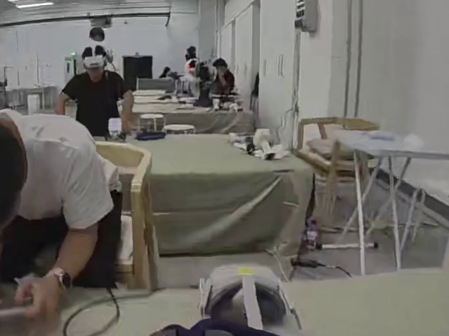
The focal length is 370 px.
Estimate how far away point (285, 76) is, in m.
4.708
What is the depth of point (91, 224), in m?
0.947
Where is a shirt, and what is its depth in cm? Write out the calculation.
Location: (69, 181)
Opposite edges: (43, 114), (79, 229)
Span in the image = sqrt((79 - 43)**2 + (229 - 114)**2) = 121 px
Real span ~ 29.9 cm
Distance = focal length * real span / span in the image = 370 * 29.9 / 121 = 91.4 cm
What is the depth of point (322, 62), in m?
3.522
